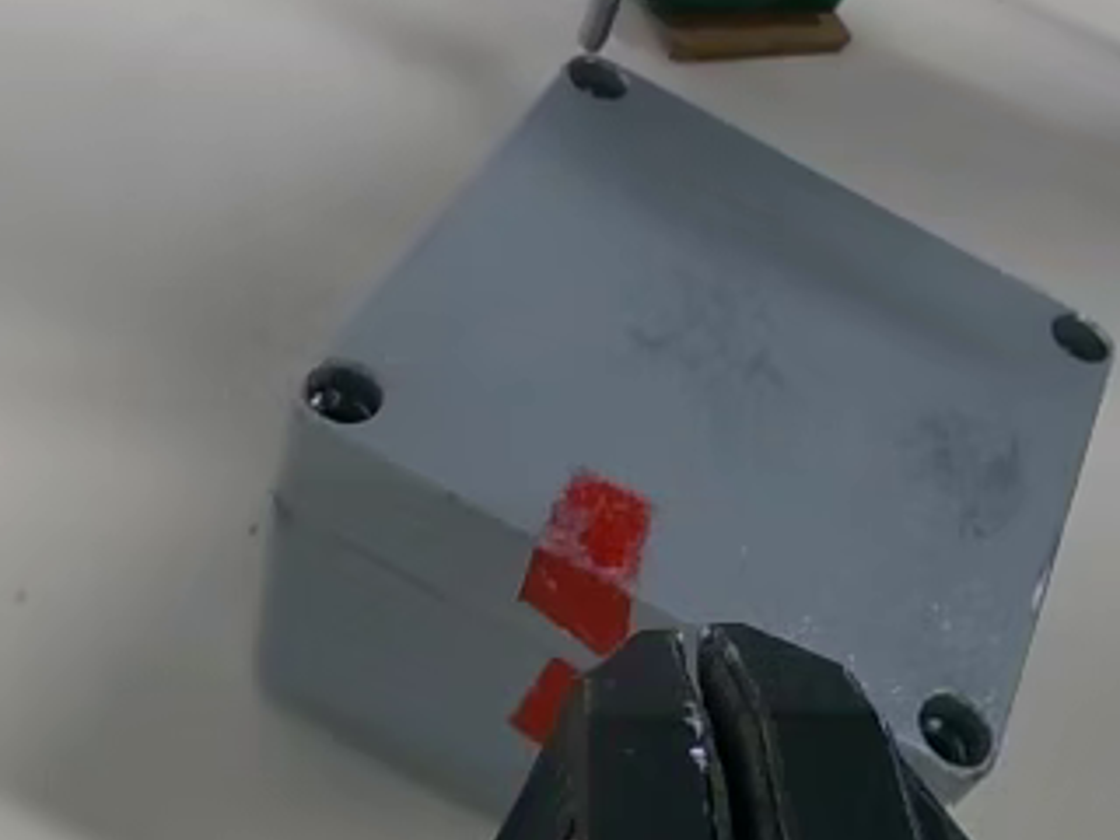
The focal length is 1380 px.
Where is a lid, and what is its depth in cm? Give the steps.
Location: (736, 411)
Edge pixels: (404, 266), (1040, 584)
Apparent span = sqrt((1040 - 404)^2 + (584 - 266)^2) = 711 px
Physical span: about 7.4 cm
Distance from the camera = focal length * physical span / apparent span = 1380 * 7.4 / 711 = 14.4 cm
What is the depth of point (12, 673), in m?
0.160
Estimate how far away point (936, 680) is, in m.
0.131
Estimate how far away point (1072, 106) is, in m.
0.297
